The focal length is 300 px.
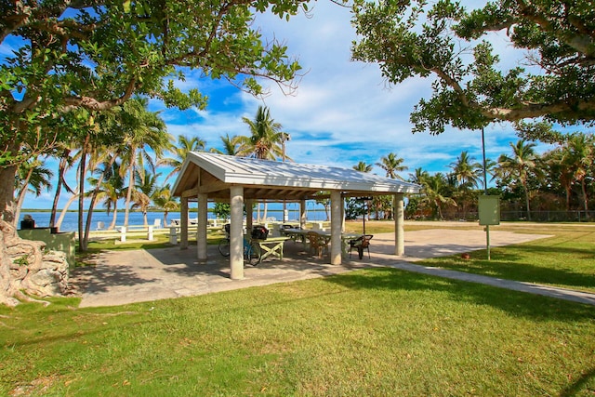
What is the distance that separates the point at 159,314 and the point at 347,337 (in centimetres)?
314

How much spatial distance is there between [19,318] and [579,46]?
449 inches

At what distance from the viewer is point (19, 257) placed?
5.69m

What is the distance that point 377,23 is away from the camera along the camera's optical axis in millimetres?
8281

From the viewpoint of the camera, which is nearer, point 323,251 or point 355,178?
point 355,178

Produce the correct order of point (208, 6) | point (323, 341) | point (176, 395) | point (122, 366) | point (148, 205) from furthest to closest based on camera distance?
point (148, 205) > point (208, 6) > point (323, 341) > point (122, 366) > point (176, 395)

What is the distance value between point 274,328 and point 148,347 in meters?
1.67

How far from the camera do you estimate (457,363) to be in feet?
11.1

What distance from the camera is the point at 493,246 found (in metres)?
13.7

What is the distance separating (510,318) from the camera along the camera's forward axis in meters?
4.67

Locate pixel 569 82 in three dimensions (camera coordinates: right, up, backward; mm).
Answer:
(6525, 2788, -7266)

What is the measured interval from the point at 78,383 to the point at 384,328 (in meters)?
3.71

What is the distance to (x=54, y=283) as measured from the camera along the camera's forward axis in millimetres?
6117

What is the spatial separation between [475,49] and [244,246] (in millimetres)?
9412

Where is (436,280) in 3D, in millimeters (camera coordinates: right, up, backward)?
(3355, -1975, -7309)

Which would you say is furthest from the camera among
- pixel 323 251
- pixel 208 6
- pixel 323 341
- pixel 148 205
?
pixel 148 205

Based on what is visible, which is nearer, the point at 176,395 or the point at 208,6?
the point at 176,395

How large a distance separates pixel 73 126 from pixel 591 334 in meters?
8.34

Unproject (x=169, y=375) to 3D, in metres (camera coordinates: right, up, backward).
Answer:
(-1.35, -1.87, -3.21)

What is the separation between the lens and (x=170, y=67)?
510 cm

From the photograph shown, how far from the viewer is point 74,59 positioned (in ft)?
22.1

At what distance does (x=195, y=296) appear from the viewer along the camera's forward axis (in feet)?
20.5
